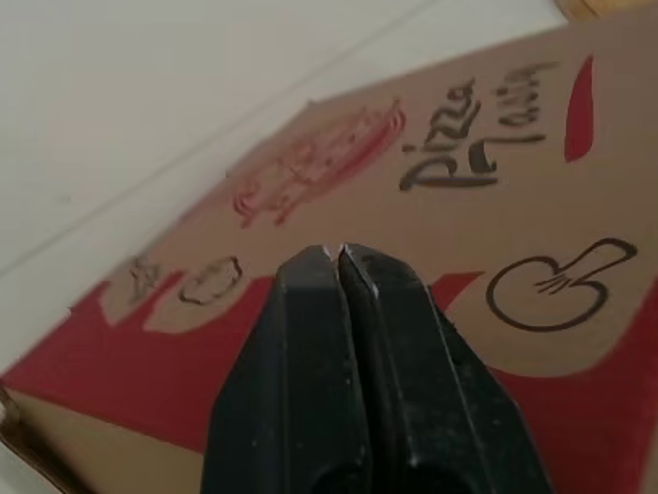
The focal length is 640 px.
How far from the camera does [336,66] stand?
37.9cm

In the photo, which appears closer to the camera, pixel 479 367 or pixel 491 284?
pixel 479 367

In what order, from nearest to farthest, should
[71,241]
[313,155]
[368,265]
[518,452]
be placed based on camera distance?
[518,452] → [368,265] → [313,155] → [71,241]

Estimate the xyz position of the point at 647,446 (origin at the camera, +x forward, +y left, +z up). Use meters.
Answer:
(0.078, -0.037, -0.023)

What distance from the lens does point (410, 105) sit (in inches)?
7.74

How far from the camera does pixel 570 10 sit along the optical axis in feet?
1.520

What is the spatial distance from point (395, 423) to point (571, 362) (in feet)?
0.126

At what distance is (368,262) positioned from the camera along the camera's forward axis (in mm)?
88

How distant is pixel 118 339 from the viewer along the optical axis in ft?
0.547

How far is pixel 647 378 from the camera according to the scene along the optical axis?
84mm

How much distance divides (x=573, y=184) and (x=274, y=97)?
0.252 meters

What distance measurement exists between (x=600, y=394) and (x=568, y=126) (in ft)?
0.251

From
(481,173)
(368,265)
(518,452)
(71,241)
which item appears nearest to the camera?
(518,452)

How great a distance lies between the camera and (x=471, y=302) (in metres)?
0.106

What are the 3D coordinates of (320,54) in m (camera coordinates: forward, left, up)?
(0.384, 0.006, 0.119)

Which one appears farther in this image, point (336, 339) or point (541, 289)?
point (541, 289)

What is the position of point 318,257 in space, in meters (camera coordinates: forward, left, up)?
(0.092, 0.002, -0.001)

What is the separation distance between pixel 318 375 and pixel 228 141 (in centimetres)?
27.4

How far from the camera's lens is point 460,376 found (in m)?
0.067

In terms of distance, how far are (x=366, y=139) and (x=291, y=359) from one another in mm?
137

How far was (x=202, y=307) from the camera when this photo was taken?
0.154 m

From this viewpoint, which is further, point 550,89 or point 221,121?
point 221,121

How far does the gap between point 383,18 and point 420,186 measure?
30.1 centimetres
